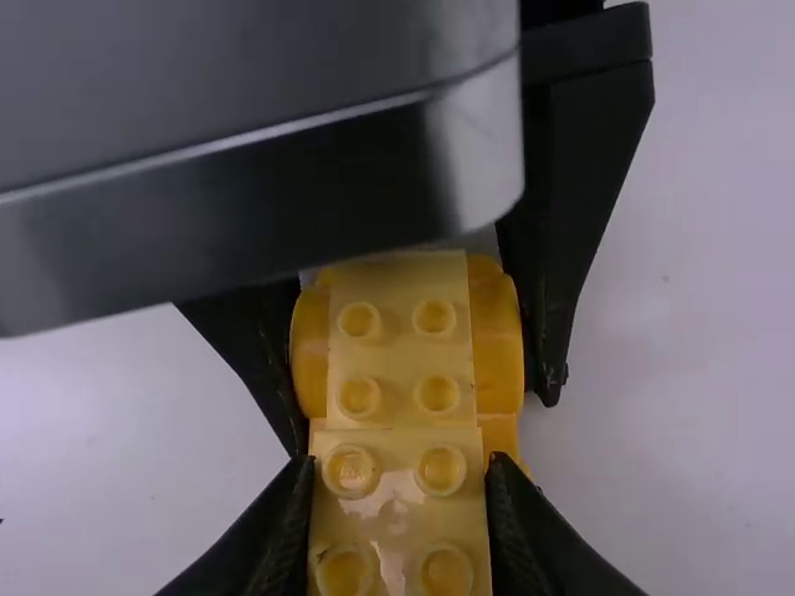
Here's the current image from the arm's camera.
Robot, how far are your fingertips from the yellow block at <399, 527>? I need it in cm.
1.1 centimetres
